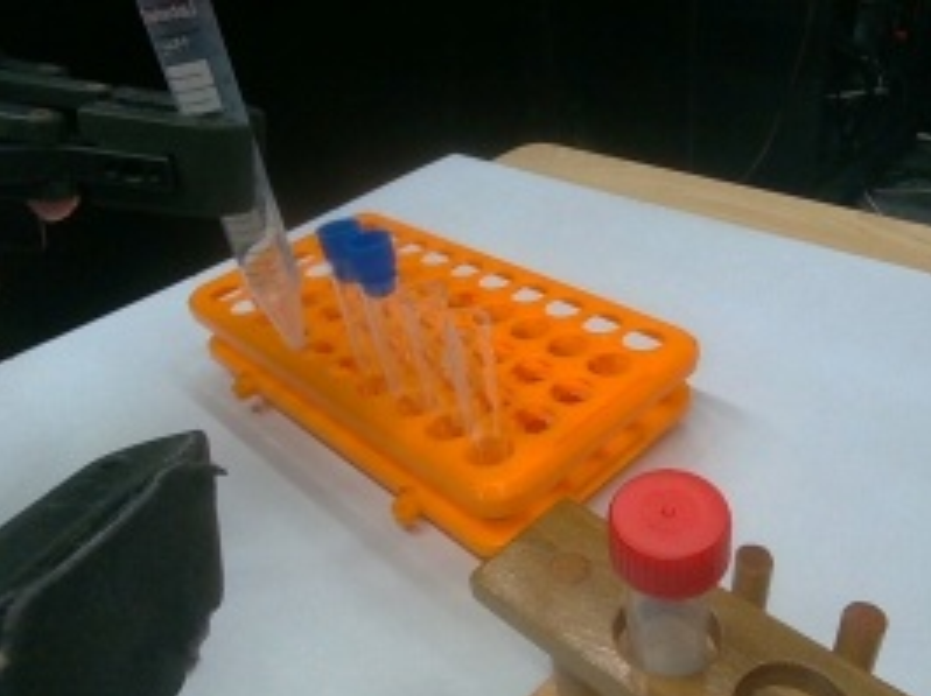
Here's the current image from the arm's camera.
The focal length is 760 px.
1. Estimate the red cap near (666, 508)'s real width, not how big it looks in the image. I need it in inches.
0.8 inches.
2. Ranking the orange rack near (589, 365) and the blue cap near (369, 250) by distance from the camera, which comes out farther?
The orange rack.
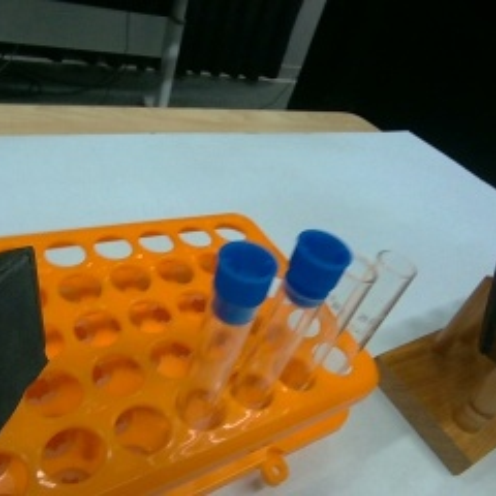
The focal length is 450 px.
3. Estimate the blue cap near (246, 263)'s real width, not how big it looks in the image. I need it in inches.
0.5 inches.
4. Ranking the orange rack near (96, 439) and the blue cap near (246, 263) by distance from the camera, which comes out farther?
The orange rack.
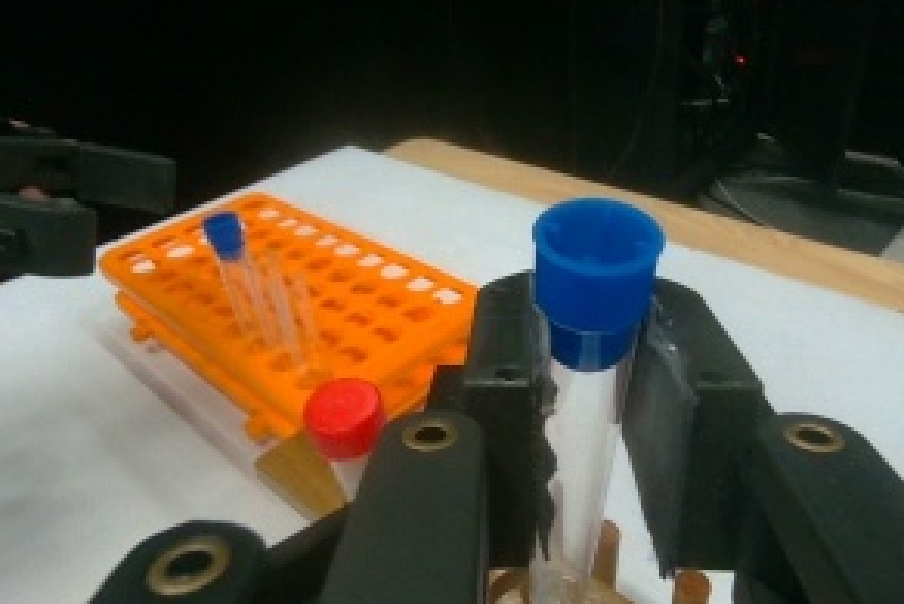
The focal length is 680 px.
5. Ranking the red cap near (345, 410) and the orange rack near (391, 305) by distance from the camera, which comes out farther?
The orange rack.
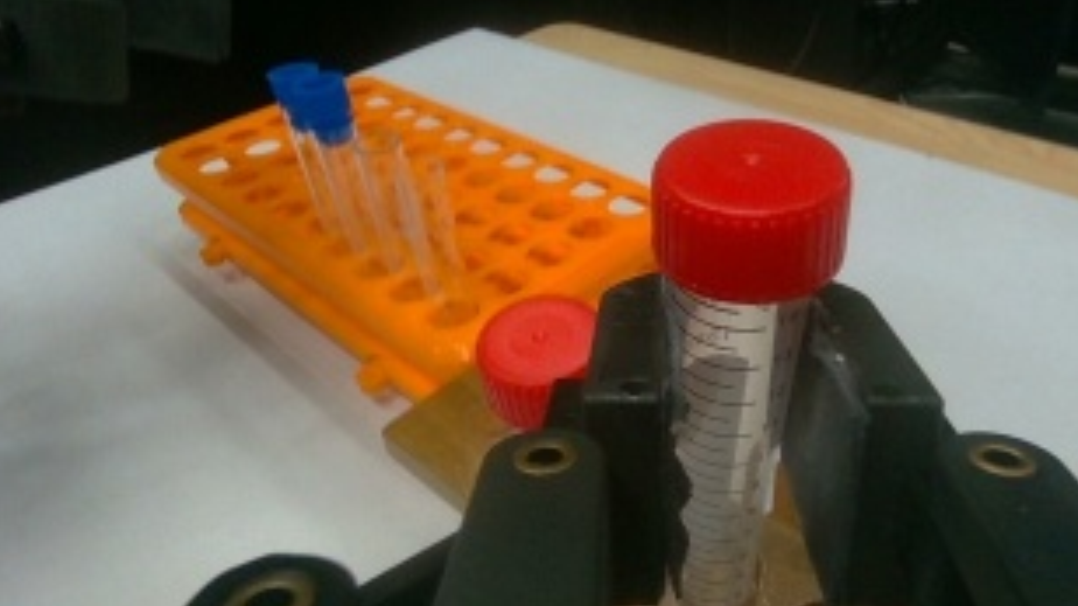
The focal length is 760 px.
6. Ranking the red cap near (750, 215) and the orange rack near (547, 211) by distance from the camera, which comes out farther?
The orange rack.
